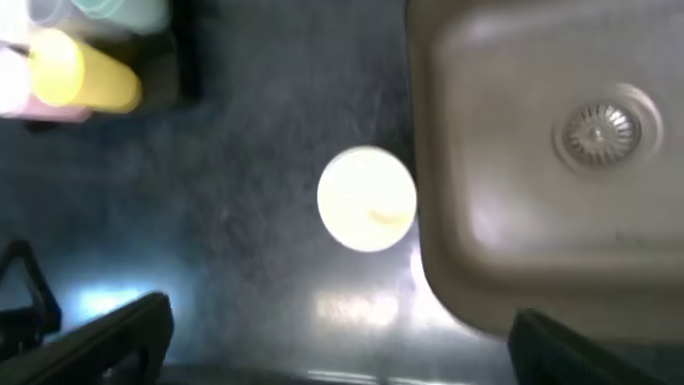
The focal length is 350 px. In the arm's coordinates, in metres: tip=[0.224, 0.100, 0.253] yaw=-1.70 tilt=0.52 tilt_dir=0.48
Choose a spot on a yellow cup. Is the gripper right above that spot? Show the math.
Yellow cup: at (79, 78)
Going straight down, the gripper lands at: (423, 215)
Error right in the picture ~ -0.358 m
Error up in the picture ~ 0.131 m
Picture right, in the arm's axes = (cos(yaw), sin(yaw)) = (cos(-1.70), sin(-1.70)) = (-0.129, -0.992)
Picture up, in the arm's axes = (-sin(yaw), cos(yaw)) = (0.992, -0.129)
Move = error right * picture right + error up * picture up = -0.358 * (-0.129, -0.992) + 0.131 * (0.992, -0.129) = (0.176, 0.338) m
Goal = tip + move = (0.224, 0.100) + (0.176, 0.338) = (0.400, 0.438) m
Length of the move = sqrt(0.176**2 + 0.338**2) = 0.381 m
Lined up (within 0.02 m)? 0.381 >= 0.02, so no
